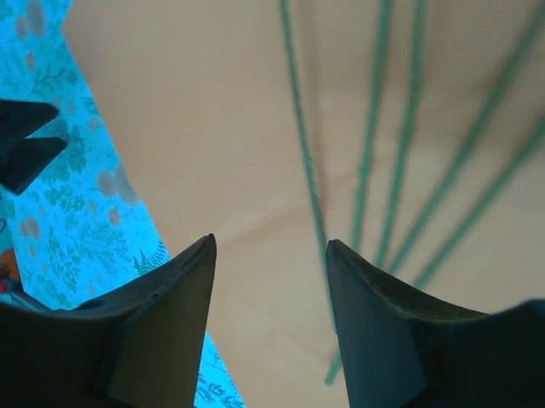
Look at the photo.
- Depth ordering question: the stems at pixel (367, 153) in front of the point at (97, 22) relative to the camera?
- Yes
- Give me the direct distance from the point at (97, 22) to the stems at pixel (367, 153).
- 11.3 inches
- In this picture, how far from the camera is the paper at pixel (213, 127)?
- The paper at pixel (213, 127) sits about 10.5 inches away.
- Tell me how far into the scene the point at (79, 257) sits, measured from the camera.
- About 17.9 inches.
- Can you tell how far the point at (398, 179) is from the camera?
- 7.8 inches or so.
- Quick one: the point at (299, 310) or the point at (341, 76), which is farther out from the camera?
- The farther one is the point at (299, 310).
